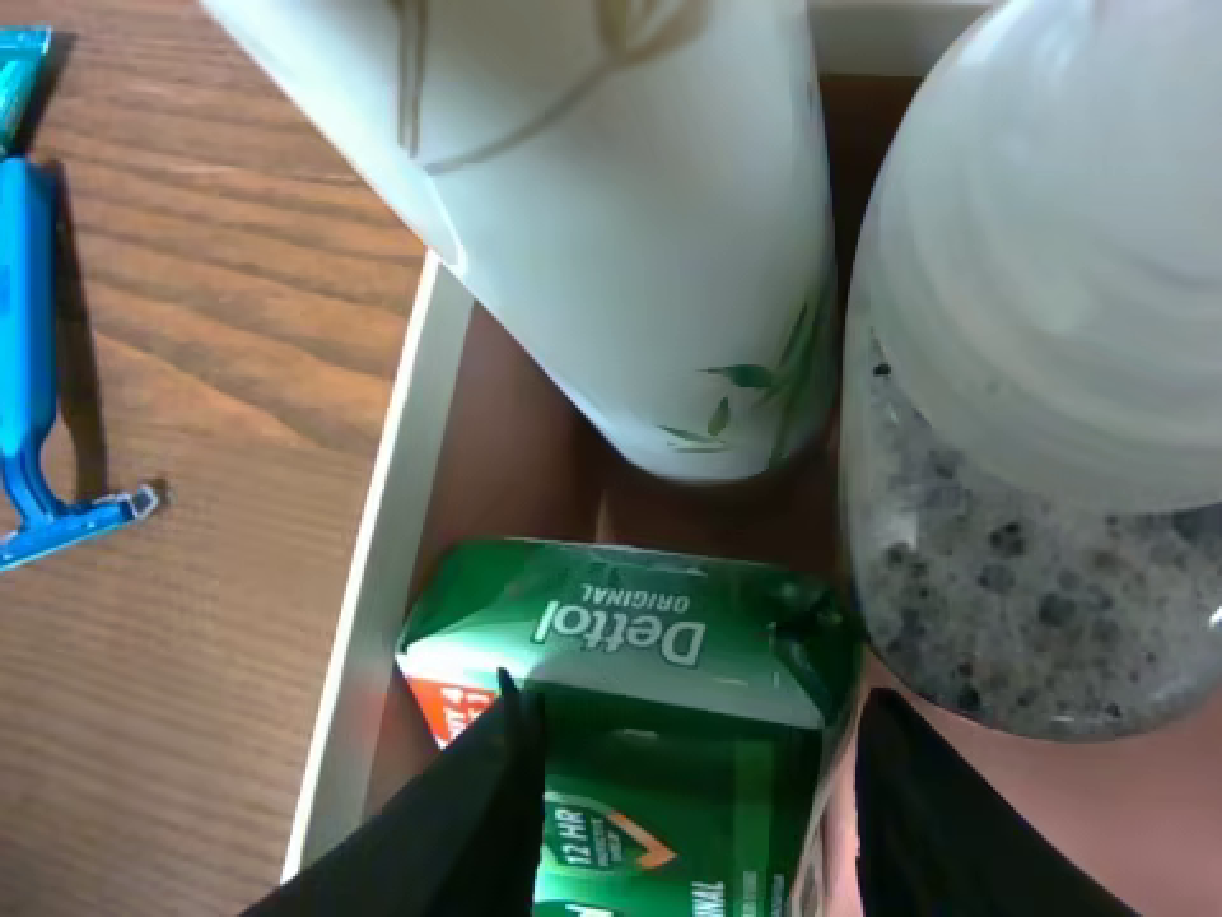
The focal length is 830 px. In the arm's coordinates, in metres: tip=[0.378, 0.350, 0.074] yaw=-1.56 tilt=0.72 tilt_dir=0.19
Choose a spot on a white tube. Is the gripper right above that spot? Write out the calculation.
White tube: at (607, 177)
Where the gripper would land: (698, 758)
Offset right in the picture: about 0.001 m
Offset up in the picture: about 0.042 m
Picture right, in the arm's axes = (cos(yaw), sin(yaw)) = (cos(-1.56), sin(-1.56)) = (0.011, -1.000)
Picture up, in the arm's axes = (-sin(yaw), cos(yaw)) = (1.000, 0.011)
Move = offset right * picture right + offset up * picture up = 0.001 * (0.011, -1.000) + 0.042 * (1.000, 0.011) = (0.042, -0.001) m
Target = tip + move = (0.378, 0.350) + (0.042, -0.001) = (0.420, 0.349) m
Distance to move = sqrt(0.042^2 + (-0.001)^2) = 0.042 m
Lined up (within 0.02 m)? 0.042 >= 0.02, so no
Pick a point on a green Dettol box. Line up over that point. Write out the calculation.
Green Dettol box: at (632, 648)
Where the gripper would land: (698, 758)
Offset right in the picture: about -0.006 m
Offset up in the picture: about 0.012 m
Picture right, in the arm's axes = (cos(yaw), sin(yaw)) = (cos(-1.56), sin(-1.56)) = (0.011, -1.000)
Picture up, in the arm's axes = (-sin(yaw), cos(yaw)) = (1.000, 0.011)
Move = offset right * picture right + offset up * picture up = -0.006 * (0.011, -1.000) + 0.012 * (1.000, 0.011) = (0.012, 0.006) m
Target = tip + move = (0.378, 0.350) + (0.012, 0.006) = (0.390, 0.356) m
Distance to move = sqrt(0.012^2 + 0.006^2) = 0.013 m
Lined up before the move (within 0.02 m)? 0.013 < 0.02, so yes
